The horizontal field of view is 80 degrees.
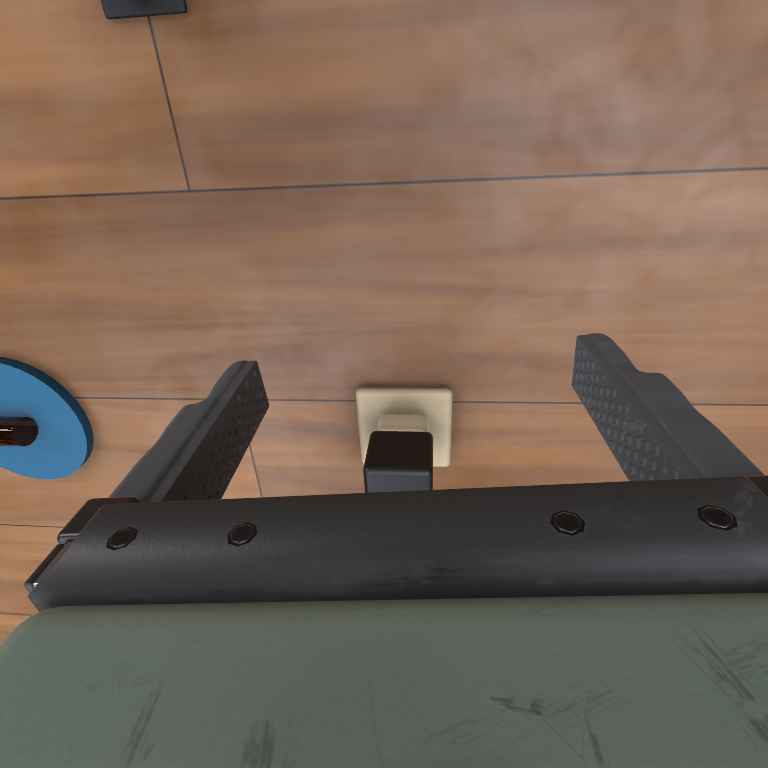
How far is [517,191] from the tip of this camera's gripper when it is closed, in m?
0.142

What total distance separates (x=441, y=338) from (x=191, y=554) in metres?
0.237

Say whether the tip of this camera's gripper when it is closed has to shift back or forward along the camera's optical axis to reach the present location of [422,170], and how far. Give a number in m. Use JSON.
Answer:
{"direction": "forward", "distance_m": 0.081}

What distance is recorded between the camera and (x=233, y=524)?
75 millimetres

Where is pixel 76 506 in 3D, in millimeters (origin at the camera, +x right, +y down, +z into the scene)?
(-272, 109, 403)

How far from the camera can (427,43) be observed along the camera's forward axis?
0.217 meters

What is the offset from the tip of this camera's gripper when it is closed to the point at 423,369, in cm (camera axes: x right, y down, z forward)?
(1.6, -0.6, 14.0)

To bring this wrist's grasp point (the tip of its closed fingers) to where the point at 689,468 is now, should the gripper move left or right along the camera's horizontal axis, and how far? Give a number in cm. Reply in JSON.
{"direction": "right", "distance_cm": 5.2}

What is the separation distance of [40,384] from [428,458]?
0.938 ft

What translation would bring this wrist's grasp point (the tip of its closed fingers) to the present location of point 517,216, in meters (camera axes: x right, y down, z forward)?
(0.063, -0.088, 0.087)

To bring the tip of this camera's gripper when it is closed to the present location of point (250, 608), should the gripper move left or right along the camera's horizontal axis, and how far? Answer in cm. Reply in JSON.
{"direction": "left", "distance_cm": 2.8}

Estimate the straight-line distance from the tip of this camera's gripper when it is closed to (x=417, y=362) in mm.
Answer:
138

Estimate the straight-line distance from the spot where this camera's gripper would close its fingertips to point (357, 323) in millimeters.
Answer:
135

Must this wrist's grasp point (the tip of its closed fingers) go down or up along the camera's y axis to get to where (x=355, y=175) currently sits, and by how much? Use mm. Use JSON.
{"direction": "up", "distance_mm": 110}

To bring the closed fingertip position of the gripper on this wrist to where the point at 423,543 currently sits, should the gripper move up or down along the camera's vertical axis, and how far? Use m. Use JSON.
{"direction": "down", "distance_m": 0.028}

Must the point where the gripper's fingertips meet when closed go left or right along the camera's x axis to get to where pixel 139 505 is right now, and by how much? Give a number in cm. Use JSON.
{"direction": "left", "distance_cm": 5.5}

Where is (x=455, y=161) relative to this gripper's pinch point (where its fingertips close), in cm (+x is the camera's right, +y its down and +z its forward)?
(2.7, -11.4, 7.7)

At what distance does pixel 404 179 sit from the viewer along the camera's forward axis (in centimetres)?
24.7

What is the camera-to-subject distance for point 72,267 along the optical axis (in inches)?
11.45

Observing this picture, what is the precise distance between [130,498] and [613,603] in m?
0.093
